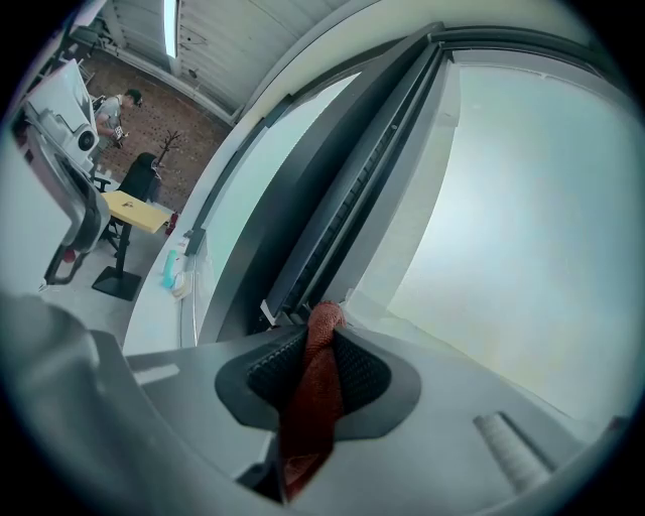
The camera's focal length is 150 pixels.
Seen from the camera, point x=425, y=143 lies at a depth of 18.5 cm.
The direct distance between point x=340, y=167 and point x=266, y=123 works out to 192.4 cm.
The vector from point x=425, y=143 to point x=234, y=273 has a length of 33.8 cm.
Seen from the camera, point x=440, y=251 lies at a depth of 14.3 cm.
